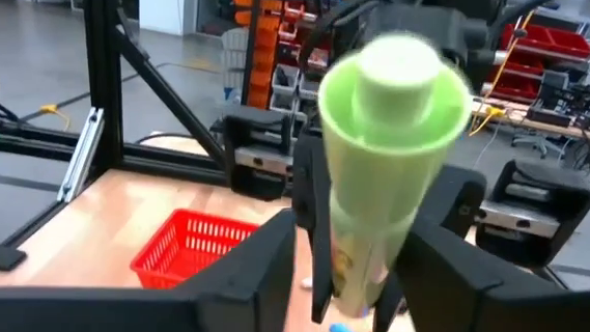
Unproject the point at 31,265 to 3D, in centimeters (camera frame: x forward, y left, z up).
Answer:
(38.4, 29.3, -11.0)

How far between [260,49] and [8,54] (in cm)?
301.9

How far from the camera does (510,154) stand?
3713 millimetres

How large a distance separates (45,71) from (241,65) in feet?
7.25

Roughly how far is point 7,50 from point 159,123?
242.2 cm

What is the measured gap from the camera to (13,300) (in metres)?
0.04

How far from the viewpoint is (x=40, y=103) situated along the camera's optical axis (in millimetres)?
2750

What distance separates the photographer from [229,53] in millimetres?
2641

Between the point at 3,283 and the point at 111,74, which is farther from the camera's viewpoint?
the point at 111,74

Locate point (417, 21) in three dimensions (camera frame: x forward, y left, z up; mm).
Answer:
(148, -55, 65)

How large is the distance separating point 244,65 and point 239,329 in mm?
2728

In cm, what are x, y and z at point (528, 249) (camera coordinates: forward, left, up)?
(16.7, -12.0, -4.3)

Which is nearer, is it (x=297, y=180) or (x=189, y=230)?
(x=297, y=180)

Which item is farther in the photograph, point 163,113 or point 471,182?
point 163,113

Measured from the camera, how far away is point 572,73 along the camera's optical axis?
4112 millimetres

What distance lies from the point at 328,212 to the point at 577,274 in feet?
8.63

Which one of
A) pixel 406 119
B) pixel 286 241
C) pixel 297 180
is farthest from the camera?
pixel 297 180

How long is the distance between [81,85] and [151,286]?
11.685 ft

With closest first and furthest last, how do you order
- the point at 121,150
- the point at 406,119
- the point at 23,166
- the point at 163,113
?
the point at 406,119, the point at 121,150, the point at 23,166, the point at 163,113

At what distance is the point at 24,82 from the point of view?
10.008 feet

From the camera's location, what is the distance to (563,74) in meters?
3.95

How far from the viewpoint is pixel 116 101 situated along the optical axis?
0.55 m

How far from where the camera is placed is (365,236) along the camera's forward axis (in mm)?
69
